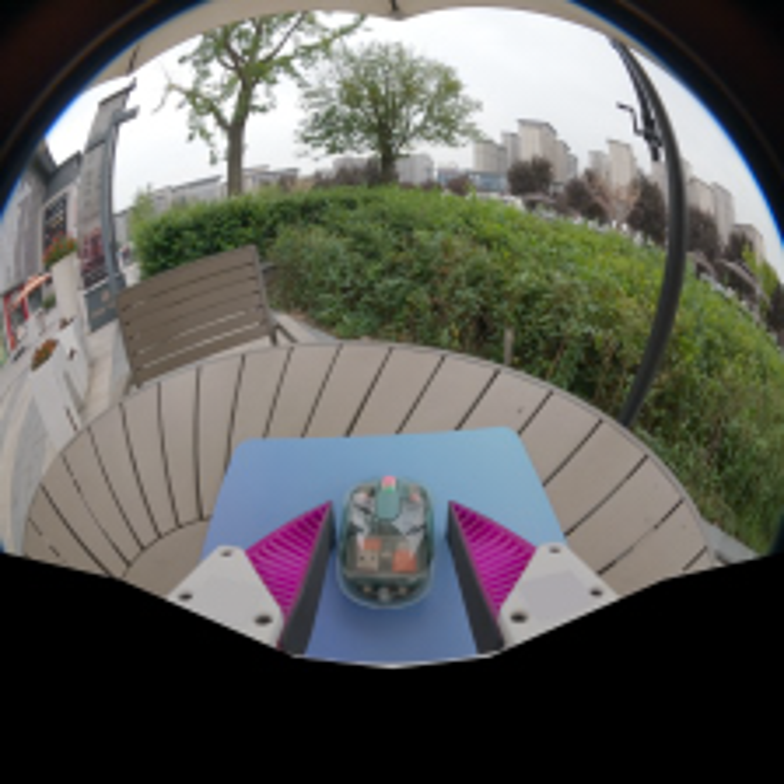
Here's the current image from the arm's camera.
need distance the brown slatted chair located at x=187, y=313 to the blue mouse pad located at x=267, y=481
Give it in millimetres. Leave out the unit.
734
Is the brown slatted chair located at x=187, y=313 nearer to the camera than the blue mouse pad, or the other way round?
blue mouse pad
